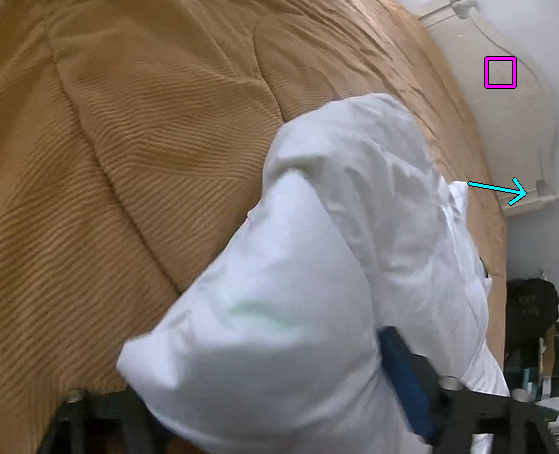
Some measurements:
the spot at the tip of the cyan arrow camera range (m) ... 1.23
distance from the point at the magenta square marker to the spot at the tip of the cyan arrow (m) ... 0.80
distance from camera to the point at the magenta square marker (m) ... 1.01
